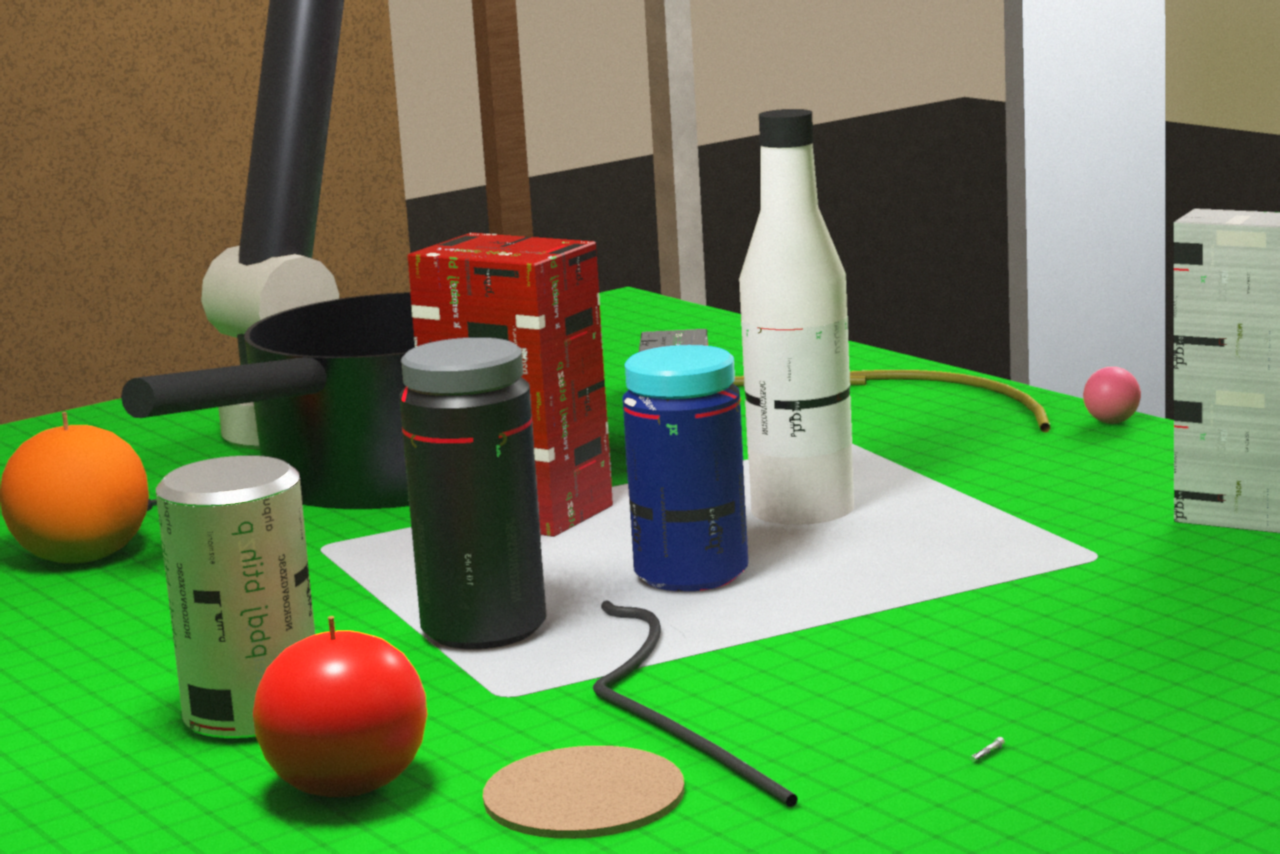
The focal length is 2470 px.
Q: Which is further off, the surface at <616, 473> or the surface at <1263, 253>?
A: The surface at <616, 473> lies farther out.
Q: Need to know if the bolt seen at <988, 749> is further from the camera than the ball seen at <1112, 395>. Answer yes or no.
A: no
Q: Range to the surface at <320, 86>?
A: It's roughly 1.61m from the lens.
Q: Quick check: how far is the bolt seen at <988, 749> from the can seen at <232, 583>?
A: About 0.35m, straight-line.
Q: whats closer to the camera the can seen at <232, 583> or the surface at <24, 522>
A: Pretty sure it's the can seen at <232, 583>.
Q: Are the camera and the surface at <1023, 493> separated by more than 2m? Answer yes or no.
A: no
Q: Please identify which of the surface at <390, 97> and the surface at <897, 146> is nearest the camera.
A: The surface at <390, 97> is closest.
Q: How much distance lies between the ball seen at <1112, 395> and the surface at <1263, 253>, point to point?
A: I'd say 0.25m.
